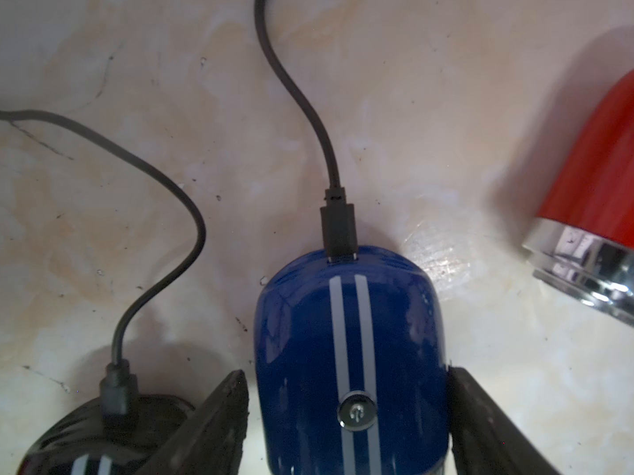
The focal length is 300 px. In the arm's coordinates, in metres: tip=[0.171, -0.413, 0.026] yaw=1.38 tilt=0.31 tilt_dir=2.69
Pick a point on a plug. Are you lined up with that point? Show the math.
Plug: pixel (337, 233)
Going straight down, the gripper lands at: (342, 390)
Error right in the image ≈ -0.001 m
Error up in the image ≈ 0.049 m
Image right, in the arm's axes = (cos(yaw), sin(yaw)) = (cos(1.38), sin(1.38)) = (0.190, 0.982)
Image up, in the arm's axes = (-sin(yaw), cos(yaw)) = (-0.982, 0.190)
Move = error right * image right + error up * image up = -0.001 * (0.190, 0.982) + 0.049 * (-0.982, 0.190) = (-0.048, 0.008) m
New position = tip + move = (0.171, -0.413) + (-0.048, 0.008) = (0.123, -0.405) m
Distance to move = sqrt((-0.048)^2 + 0.008^2) = 0.049 m
Lined up (within 0.02 m)? 0.049 >= 0.02, so no
